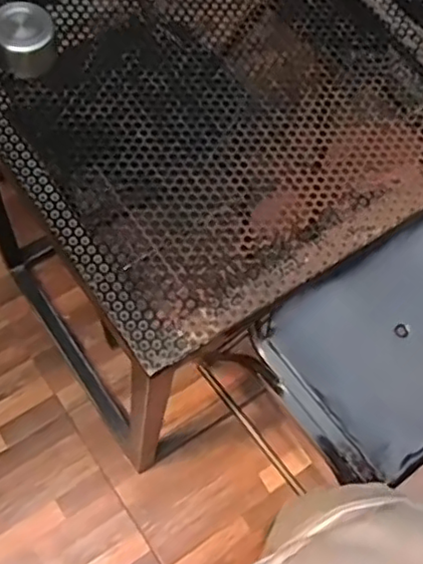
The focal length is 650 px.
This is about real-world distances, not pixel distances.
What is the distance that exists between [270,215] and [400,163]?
19.4cm

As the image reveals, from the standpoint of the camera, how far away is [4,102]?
0.830m

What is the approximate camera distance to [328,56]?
0.926 m

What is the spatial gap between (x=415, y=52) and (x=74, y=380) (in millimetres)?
924

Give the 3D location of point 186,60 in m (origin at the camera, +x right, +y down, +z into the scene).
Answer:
(-0.035, -0.302, 0.907)

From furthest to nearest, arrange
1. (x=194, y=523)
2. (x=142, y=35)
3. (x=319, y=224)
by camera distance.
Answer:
(x=194, y=523) > (x=142, y=35) > (x=319, y=224)

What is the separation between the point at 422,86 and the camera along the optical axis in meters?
0.912

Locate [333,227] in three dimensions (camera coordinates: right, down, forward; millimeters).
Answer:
(150, -67, 810)

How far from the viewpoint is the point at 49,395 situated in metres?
1.389

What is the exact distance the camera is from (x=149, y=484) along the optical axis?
132.1 cm

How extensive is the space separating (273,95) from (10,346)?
864 mm

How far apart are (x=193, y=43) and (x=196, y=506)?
887 millimetres

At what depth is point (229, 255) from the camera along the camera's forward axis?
777mm

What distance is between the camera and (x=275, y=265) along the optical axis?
2.546 feet

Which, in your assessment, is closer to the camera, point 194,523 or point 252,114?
point 252,114

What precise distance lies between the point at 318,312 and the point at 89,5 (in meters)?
0.530

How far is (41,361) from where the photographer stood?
4.690ft

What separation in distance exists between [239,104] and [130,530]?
2.856ft

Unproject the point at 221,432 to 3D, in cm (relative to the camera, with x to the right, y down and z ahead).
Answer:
(2.2, 33.1, 140.6)

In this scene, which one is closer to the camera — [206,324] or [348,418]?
[206,324]

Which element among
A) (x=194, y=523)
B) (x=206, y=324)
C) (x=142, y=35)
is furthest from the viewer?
(x=194, y=523)

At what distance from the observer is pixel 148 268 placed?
75.7 centimetres

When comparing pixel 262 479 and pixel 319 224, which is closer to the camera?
pixel 319 224
